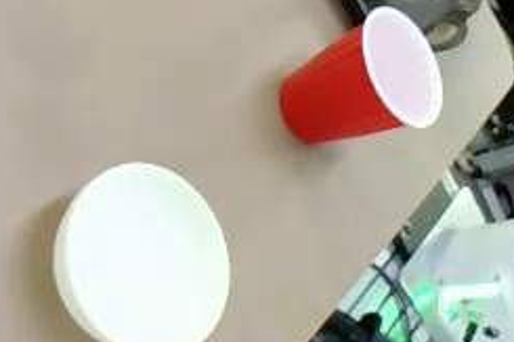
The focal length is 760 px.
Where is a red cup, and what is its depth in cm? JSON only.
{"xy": [372, 82], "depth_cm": 54.2}
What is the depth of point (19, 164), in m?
0.422
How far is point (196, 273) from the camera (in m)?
0.440
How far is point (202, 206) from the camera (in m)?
0.457
